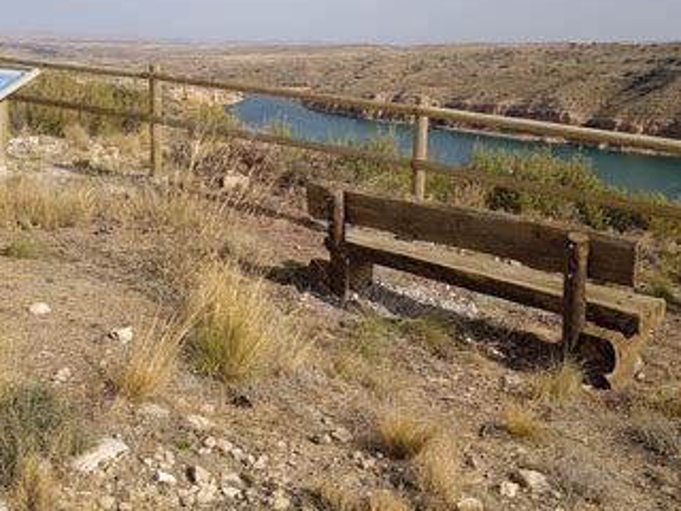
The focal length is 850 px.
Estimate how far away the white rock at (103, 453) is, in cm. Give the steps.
Edges: (77, 471), (122, 440)
True span ≈ 21.5 cm
Span in pixels = √((122 - 77)² + (471 - 440)²) = 55 px
Depth = focal length · true span / span in pixels = 850 · 21.5 / 55 = 332.3 cm
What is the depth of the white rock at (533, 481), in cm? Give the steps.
Edges: (511, 472), (550, 487)
True span ≈ 17.4 cm
Span in pixels = √((550 - 511)² + (487 - 472)²) = 42 px
Depth = focal length · true span / span in pixels = 850 · 17.4 / 42 = 352.1 cm
